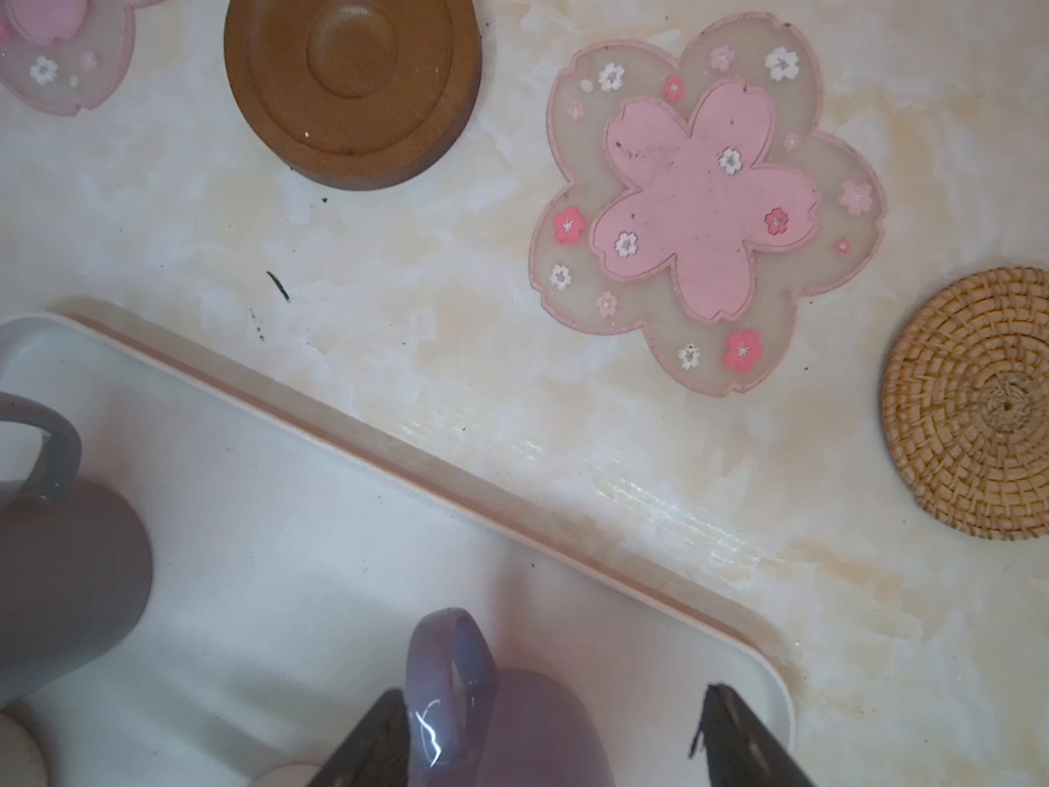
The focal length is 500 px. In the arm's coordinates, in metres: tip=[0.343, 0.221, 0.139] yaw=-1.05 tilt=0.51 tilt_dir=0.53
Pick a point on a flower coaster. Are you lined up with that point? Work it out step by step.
Flower coaster: pixel (715, 213)
Going straight down, the gripper lands at: (553, 574)
Gap right in the picture ~ 0.070 m
Gap up in the picture ~ 0.148 m
Picture right, in the arm's axes = (cos(yaw), sin(yaw)) = (cos(-1.05), sin(-1.05)) = (0.498, -0.867)
Picture up, in the arm's axes = (-sin(yaw), cos(yaw)) = (0.867, 0.498)
Move = gap right * picture right + gap up * picture up = 0.070 * (0.498, -0.867) + 0.148 * (0.867, 0.498) = (0.163, 0.013) m
Goal = tip + move = (0.343, 0.221) + (0.163, 0.013) = (0.506, 0.234) m
Distance to move = sqrt(0.163**2 + 0.013**2) = 0.164 m
Lined up (within 0.02 m)? 0.164 >= 0.02, so no
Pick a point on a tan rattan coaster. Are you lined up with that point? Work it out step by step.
Tan rattan coaster: pixel (1014, 379)
Going straight down, the gripper lands at: (553, 574)
Gap right in the picture ~ 0.197 m
Gap up in the picture ~ 0.080 m
Picture right, in the arm's axes = (cos(yaw), sin(yaw)) = (cos(-1.05), sin(-1.05)) = (0.498, -0.867)
Picture up, in the arm's axes = (-sin(yaw), cos(yaw)) = (0.867, 0.498)
Move = gap right * picture right + gap up * picture up = 0.197 * (0.498, -0.867) + 0.080 * (0.867, 0.498) = (0.167, -0.131) m
Goal = tip + move = (0.343, 0.221) + (0.167, -0.131) = (0.510, 0.090) m
Distance to move = sqrt(0.167**2 + (-0.131)**2) = 0.212 m
Lined up (within 0.02 m)? 0.212 >= 0.02, so no
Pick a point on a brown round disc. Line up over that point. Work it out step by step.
Brown round disc: pixel (350, 76)
Going straight down, the gripper lands at: (553, 574)
Gap right in the picture ~ -0.089 m
Gap up in the picture ~ 0.200 m
Picture right, in the arm's axes = (cos(yaw), sin(yaw)) = (cos(-1.05), sin(-1.05)) = (0.498, -0.867)
Picture up, in the arm's axes = (-sin(yaw), cos(yaw)) = (0.867, 0.498)
Move = gap right * picture right + gap up * picture up = -0.089 * (0.498, -0.867) + 0.200 * (0.867, 0.498) = (0.129, 0.177) m
Goal = tip + move = (0.343, 0.221) + (0.129, 0.177) = (0.472, 0.398) m
Distance to move = sqrt(0.129**2 + 0.177**2) = 0.219 m
Lined up to begin with (within 0.02 m)? 0.219 >= 0.02, so no
